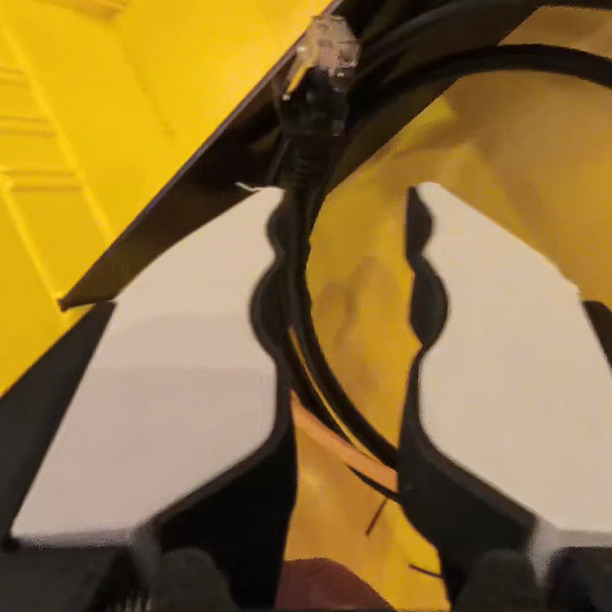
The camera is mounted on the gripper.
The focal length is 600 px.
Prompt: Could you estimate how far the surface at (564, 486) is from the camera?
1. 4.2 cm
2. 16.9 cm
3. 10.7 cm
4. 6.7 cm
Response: 4. 6.7 cm

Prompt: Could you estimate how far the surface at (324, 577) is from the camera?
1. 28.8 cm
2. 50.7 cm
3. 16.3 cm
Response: 3. 16.3 cm

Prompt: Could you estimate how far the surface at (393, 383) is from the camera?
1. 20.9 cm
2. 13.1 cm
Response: 1. 20.9 cm

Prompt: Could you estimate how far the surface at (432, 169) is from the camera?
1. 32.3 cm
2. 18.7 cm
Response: 2. 18.7 cm

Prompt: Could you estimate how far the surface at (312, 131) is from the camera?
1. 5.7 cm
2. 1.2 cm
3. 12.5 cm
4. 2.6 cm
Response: 3. 12.5 cm

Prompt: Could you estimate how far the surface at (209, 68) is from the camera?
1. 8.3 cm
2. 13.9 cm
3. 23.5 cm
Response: 3. 23.5 cm

